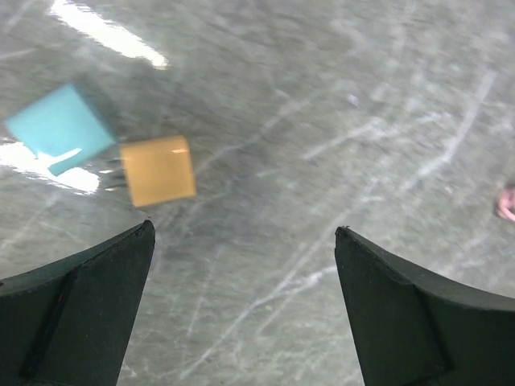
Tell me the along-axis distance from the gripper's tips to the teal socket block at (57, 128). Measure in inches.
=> 2.4 inches
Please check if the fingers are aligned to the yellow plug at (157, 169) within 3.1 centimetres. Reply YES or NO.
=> NO
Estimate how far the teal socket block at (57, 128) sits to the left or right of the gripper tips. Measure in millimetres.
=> Left 109 millimetres
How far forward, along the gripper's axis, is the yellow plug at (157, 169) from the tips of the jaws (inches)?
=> 2.5 inches
